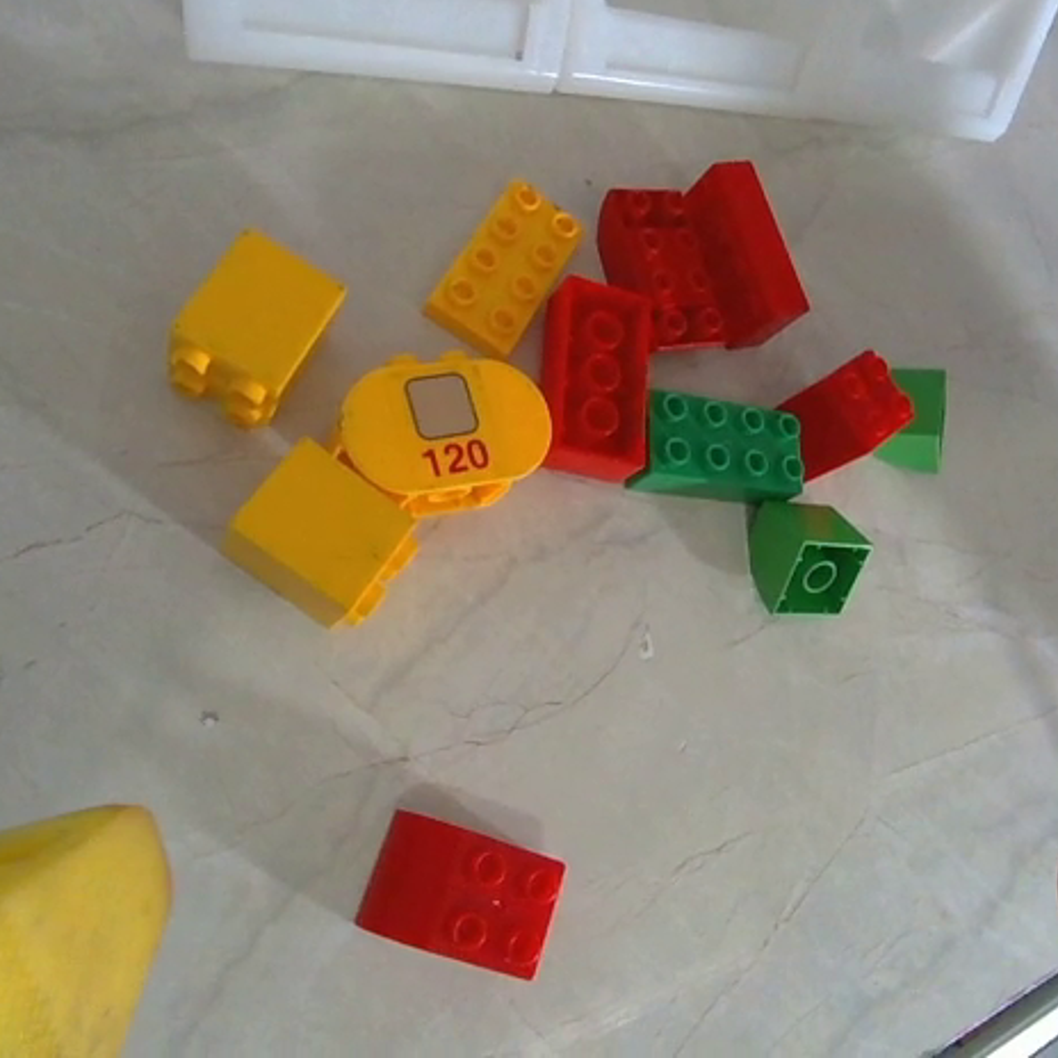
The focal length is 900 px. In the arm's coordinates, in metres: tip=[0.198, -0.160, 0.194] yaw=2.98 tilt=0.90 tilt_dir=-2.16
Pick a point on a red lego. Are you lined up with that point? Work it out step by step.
Red lego: at (452, 892)
Spot straight below the gripper: (308, 841)
Error right in the picture ≈ 0.035 m
Error up in the picture ≈ -0.012 m
Picture right, in the arm's axes = (cos(yaw), sin(yaw)) = (cos(2.98), sin(2.98)) = (-0.987, 0.161)
Picture up, in the arm's axes = (-sin(yaw), cos(yaw)) = (-0.161, -0.987)
Move = error right × picture right + error up × picture up = 0.035 × (-0.987, 0.161) + (-0.012) × (-0.161, -0.987) = (-0.033, 0.017) m
New position = tip + move = (0.198, -0.160) + (-0.033, 0.017) = (0.165, -0.143) m
Length of the move = √((-0.033)² + 0.017²) = 0.037 m
Lined up (within 0.02 m)? 0.037 ≥ 0.02, so no
